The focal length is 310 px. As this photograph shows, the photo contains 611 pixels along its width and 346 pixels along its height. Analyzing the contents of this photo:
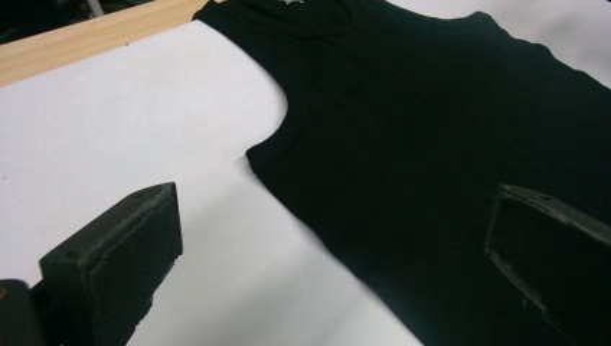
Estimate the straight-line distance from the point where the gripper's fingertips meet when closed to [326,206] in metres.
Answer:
0.111

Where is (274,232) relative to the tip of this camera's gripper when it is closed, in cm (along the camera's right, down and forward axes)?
(-3.0, 3.2, 9.7)

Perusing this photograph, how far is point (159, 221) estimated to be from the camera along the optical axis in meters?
0.077

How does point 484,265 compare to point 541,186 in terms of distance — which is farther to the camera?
point 541,186

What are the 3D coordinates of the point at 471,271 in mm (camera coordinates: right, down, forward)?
(110, 65, 205)

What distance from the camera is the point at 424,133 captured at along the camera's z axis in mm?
271

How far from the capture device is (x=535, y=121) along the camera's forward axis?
0.293m

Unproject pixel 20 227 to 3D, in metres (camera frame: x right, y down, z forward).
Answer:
(-0.180, 0.034, 0.196)

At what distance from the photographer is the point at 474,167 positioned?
254 mm

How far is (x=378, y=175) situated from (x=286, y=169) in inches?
2.80

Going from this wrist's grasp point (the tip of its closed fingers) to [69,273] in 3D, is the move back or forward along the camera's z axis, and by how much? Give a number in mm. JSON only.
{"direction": "back", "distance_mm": 60}

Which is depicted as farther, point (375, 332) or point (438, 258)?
point (438, 258)

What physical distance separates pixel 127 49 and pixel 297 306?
28.4cm

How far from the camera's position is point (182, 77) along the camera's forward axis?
0.286m

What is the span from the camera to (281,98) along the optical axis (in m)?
0.282

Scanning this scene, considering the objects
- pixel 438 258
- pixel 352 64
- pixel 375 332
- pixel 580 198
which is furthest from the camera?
pixel 352 64

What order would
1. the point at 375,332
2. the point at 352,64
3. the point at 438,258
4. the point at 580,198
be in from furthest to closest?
the point at 352,64
the point at 580,198
the point at 438,258
the point at 375,332

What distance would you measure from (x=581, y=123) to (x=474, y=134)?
4.64 inches

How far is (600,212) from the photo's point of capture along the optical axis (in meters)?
0.244

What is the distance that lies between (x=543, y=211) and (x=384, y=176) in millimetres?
170

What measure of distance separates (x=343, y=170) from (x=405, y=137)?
6.7cm

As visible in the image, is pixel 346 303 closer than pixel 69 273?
No

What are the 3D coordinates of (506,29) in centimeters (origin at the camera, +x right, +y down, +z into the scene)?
(25.6, -18.3, 39.5)

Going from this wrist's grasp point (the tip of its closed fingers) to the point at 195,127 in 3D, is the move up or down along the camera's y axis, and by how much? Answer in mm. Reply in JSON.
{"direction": "up", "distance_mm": 45}

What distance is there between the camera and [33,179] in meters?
0.215

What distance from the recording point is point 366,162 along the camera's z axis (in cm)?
24.7

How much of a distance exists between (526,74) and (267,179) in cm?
30.8
